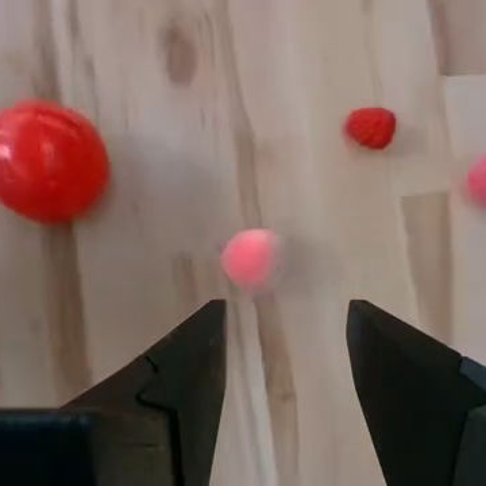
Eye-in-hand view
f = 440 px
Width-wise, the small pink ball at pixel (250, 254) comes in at 2.8 cm.
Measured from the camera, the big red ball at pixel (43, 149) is 19.0 cm away.
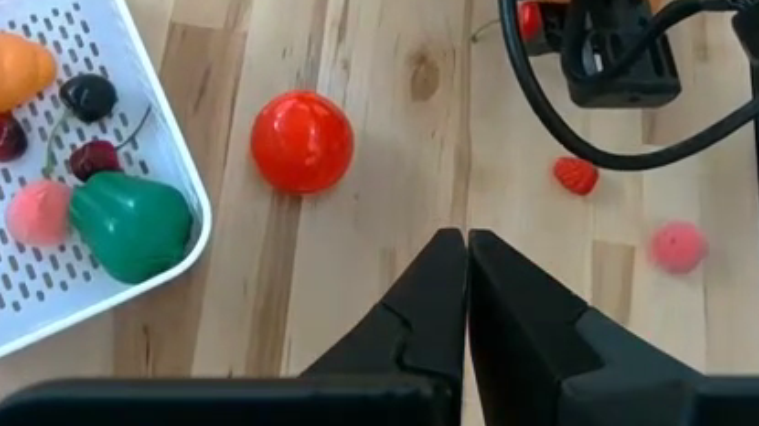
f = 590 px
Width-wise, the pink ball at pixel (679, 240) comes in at 3.2 cm.
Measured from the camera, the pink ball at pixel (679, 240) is 36.9 cm away.
